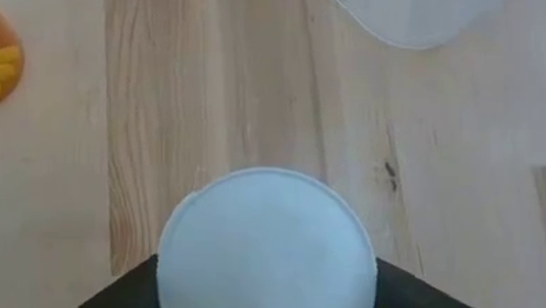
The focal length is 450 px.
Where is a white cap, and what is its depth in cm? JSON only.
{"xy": [266, 258], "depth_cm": 9.1}
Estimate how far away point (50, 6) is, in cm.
17.4
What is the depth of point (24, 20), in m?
0.173
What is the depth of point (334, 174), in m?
0.162
